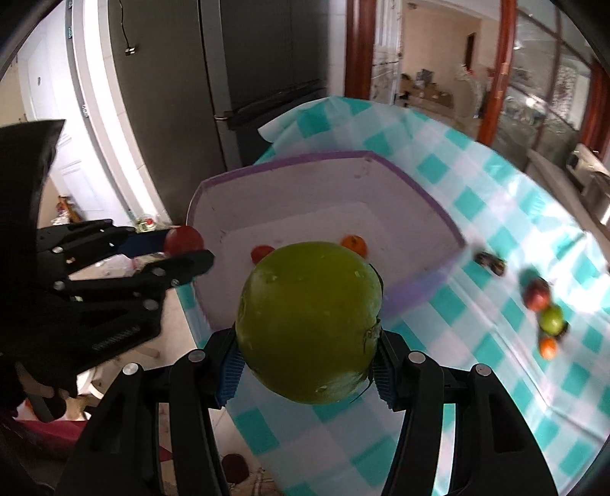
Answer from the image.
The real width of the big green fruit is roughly 5.7 cm.
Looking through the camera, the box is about 28.7 cm away.
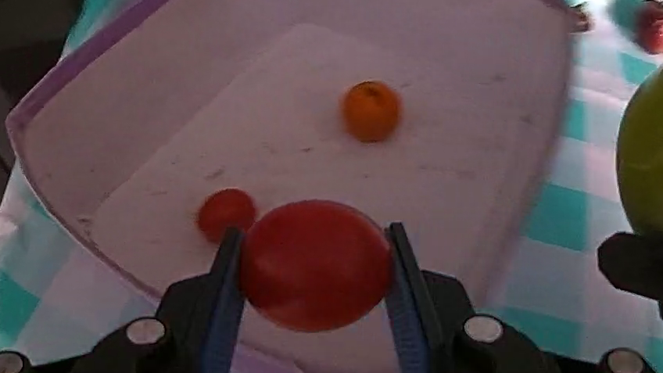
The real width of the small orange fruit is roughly 4.6 cm.
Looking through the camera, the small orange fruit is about 35.1 cm away.
